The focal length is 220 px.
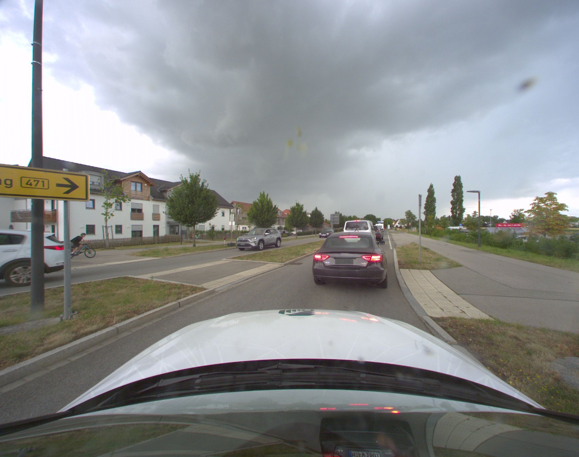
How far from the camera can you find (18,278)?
617 cm

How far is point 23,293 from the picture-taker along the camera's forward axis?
16.5 ft

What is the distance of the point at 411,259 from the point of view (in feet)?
29.8

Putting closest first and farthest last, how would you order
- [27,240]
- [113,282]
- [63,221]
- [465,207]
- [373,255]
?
[373,255], [113,282], [27,240], [63,221], [465,207]

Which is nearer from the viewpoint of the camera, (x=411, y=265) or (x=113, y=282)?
(x=113, y=282)

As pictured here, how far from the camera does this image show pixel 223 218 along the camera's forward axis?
43.8 meters

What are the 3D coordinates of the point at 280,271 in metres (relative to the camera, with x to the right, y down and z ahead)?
(-0.46, 1.58, 7.85)

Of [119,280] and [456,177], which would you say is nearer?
[119,280]

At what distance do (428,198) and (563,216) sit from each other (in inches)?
2326

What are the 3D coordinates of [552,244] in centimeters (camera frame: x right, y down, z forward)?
(1610, 106, 1347)

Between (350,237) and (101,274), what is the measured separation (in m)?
8.80

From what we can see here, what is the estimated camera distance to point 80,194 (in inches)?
141

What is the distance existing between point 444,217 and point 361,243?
49590 millimetres

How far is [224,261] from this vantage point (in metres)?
10.3

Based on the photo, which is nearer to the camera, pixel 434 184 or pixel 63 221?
pixel 63 221

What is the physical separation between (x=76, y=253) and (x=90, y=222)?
23229mm

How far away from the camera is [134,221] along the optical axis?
28566 mm

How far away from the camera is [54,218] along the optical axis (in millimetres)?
23318

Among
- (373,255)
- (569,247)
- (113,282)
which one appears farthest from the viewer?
(569,247)

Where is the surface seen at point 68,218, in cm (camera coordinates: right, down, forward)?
(-2358, -88, 2270)

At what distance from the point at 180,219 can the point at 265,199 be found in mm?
13588

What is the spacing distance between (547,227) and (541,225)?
0.35m

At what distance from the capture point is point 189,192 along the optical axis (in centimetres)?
1917
